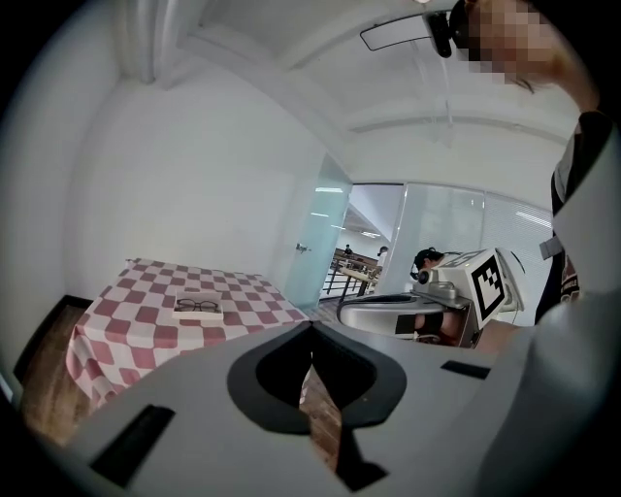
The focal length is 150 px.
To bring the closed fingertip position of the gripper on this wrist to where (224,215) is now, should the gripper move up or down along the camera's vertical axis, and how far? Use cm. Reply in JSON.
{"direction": "up", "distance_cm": 37.9}

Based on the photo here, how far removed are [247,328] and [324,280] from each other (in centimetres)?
215.9

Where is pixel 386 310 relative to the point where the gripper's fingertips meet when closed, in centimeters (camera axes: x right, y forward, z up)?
(6.3, 1.1, -0.3)

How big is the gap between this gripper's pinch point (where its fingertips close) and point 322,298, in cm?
313.8

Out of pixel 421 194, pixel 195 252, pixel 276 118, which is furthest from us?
pixel 421 194

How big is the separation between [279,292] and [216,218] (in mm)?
982

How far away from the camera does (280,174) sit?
5.209 ft

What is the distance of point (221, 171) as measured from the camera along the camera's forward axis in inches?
45.31

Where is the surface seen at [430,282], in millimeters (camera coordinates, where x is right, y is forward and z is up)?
(147, 147, -41)

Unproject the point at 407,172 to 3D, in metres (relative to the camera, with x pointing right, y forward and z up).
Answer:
(1.488, 1.856, 1.189)

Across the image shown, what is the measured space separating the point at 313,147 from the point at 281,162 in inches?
23.65

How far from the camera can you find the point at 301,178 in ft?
5.847

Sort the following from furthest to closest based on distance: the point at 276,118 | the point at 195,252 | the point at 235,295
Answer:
the point at 276,118
the point at 195,252
the point at 235,295

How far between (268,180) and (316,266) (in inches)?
55.89

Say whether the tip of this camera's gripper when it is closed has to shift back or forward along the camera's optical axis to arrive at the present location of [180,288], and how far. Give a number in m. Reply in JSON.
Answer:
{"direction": "forward", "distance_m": 0.370}

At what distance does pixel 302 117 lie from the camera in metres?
1.735

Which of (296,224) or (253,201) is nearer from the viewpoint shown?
(253,201)

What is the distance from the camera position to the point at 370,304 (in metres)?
0.137

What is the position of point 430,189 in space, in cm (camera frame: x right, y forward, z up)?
(170.2, 164.6, 84.8)

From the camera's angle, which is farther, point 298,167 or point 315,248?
point 315,248

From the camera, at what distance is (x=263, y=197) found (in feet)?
4.994

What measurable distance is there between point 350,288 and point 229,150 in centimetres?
359.1

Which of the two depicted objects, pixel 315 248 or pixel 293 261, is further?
pixel 315 248

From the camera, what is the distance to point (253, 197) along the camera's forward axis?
4.743 ft

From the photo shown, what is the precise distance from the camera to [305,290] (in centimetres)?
222.6

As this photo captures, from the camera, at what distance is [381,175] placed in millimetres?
2120

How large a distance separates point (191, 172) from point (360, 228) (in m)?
3.469
